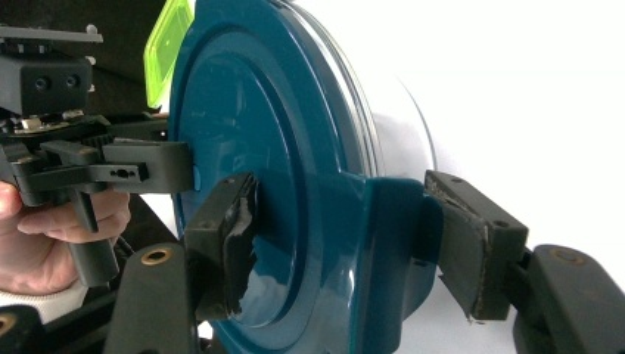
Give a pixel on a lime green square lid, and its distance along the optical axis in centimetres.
(165, 50), 39 centimetres
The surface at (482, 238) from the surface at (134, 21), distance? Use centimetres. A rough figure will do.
127
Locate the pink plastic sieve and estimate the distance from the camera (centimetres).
Not in this picture.
